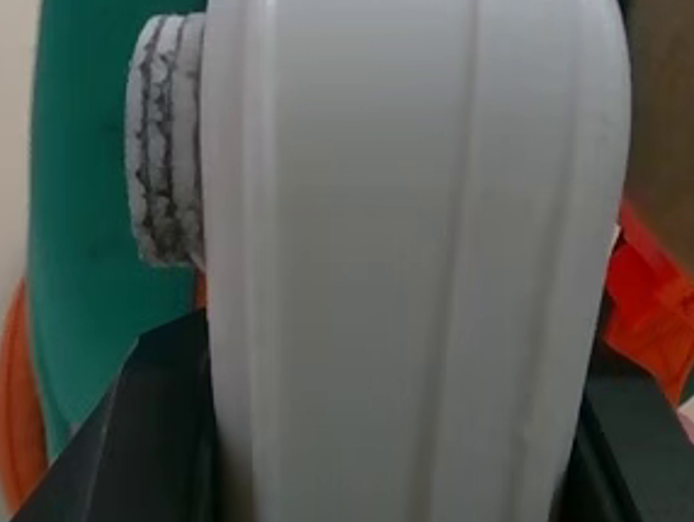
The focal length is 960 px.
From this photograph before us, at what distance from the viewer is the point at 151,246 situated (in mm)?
75

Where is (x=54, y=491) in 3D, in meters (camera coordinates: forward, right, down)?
(0.064, -0.020, 0.016)

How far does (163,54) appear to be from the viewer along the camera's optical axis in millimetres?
72

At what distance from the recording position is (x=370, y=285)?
62 millimetres

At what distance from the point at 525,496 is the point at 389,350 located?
14 mm

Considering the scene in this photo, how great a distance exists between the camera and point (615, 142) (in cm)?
6.4

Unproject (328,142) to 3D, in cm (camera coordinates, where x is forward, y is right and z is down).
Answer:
(6.1, -0.1, -0.8)

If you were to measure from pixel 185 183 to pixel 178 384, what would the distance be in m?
0.016

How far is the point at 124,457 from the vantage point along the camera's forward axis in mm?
66

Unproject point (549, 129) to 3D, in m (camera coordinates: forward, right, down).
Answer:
(0.062, 0.013, -0.008)

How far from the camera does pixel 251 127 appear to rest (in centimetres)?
6.2

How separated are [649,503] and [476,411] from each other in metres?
0.013

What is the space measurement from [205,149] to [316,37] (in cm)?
1.1

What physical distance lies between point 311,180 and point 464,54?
0.013 m

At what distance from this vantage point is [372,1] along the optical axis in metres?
0.062

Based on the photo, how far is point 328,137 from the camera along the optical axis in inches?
2.40

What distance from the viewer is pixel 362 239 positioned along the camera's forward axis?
6.2 cm
